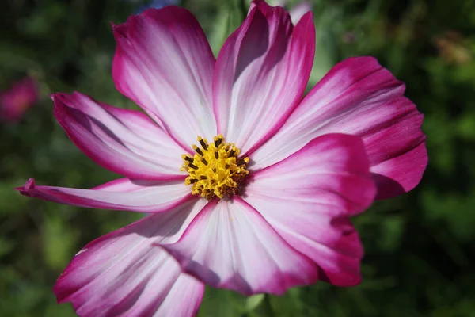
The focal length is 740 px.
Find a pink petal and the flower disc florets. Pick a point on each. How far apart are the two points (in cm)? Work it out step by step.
Pink petal: at (116, 194), depth ≈ 12.5 cm
Flower disc florets: at (214, 168), depth ≈ 13.6 cm
Difference in the image plane ≈ 1.7 cm
Depth difference = 13.6 - 12.5 = 1.1 cm
Distance = √(difference in the image plane² + depth difference²) = √(1.7² + 1.1²) = 2.0 cm
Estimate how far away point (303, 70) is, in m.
0.130
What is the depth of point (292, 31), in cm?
13.5
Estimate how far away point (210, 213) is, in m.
0.132
